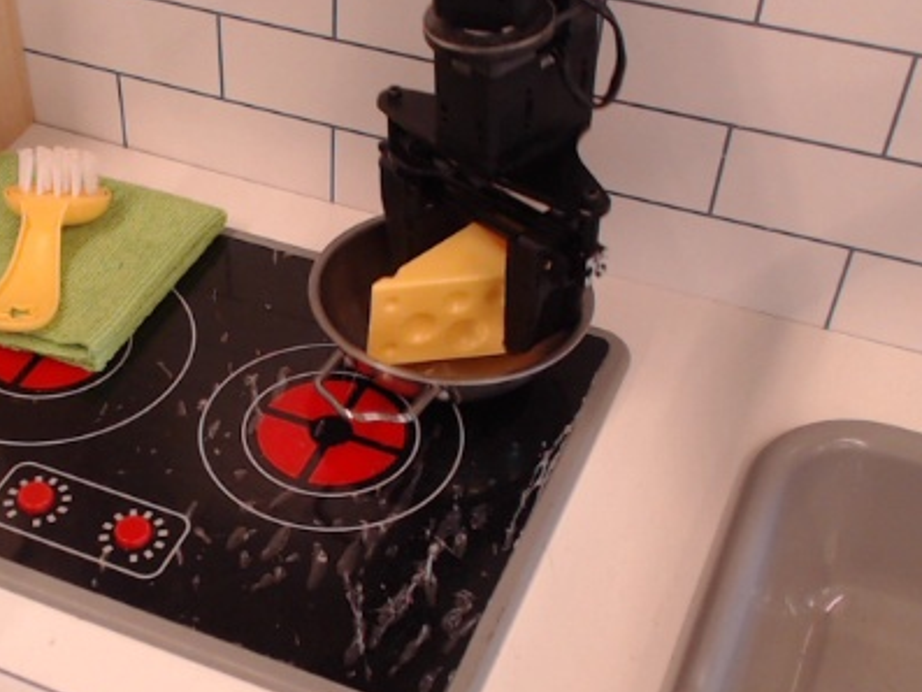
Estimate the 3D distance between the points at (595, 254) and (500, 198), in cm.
4.3
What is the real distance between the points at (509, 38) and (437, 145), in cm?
5.4
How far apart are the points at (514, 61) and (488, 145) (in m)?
0.028
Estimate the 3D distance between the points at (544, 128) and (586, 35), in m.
0.031
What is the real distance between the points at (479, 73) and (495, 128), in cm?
1.9
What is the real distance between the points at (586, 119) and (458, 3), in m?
0.069
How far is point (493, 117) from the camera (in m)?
0.440
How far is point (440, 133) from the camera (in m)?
0.465
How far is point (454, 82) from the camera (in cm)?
44.6
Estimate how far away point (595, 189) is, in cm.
44.0
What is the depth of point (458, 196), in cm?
48.4
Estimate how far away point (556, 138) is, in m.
0.463
